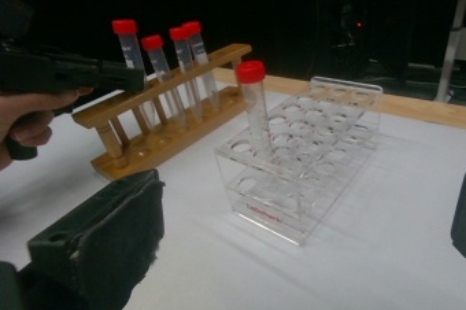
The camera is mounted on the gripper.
Q: Would carrying the red cap at column 251, row 67 to the wooden tube rack at column 136, row 154 move it farther from the camera or closer to the camera? Return JSON.
A: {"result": "farther"}
Q: Is the red cap at column 251, row 67 over 10 mm wide? Return JSON.
A: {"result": true}
Q: Taking the wooden tube rack at column 136, row 154 as reference, does the red cap at column 251, row 67 lie to the right or left of it in the picture? Return JSON.
A: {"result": "right"}
Q: In the image, going from the red cap at column 251, row 67 to the wooden tube rack at column 136, row 154, is the direction up or down? Return JSON.
A: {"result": "down"}
